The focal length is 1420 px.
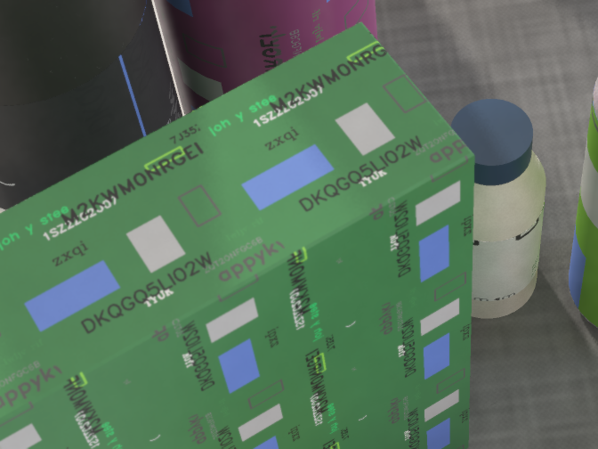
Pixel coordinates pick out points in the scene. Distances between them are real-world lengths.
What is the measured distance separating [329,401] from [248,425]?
0.106 feet

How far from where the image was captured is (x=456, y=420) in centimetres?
53.3

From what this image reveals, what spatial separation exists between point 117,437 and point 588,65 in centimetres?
34.4

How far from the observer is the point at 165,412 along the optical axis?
0.405m

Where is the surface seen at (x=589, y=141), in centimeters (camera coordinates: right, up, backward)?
(10.3, 2.9, -50.2)

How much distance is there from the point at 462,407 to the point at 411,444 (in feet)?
0.076

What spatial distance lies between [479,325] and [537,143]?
96mm

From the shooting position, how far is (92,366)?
367 millimetres

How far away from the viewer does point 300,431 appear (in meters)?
0.464

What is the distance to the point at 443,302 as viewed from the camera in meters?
0.451

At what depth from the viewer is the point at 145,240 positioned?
1.267ft

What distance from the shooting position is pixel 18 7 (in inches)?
17.33

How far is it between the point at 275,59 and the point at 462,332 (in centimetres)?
13.4

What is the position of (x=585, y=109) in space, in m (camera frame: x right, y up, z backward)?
(0.130, 0.052, -0.644)

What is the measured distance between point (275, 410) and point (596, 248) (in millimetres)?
160

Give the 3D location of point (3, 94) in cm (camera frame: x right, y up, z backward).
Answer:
(-9.9, 4.3, -47.4)

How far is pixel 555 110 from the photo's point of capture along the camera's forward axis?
25.42 inches

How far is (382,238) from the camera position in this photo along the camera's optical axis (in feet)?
1.307
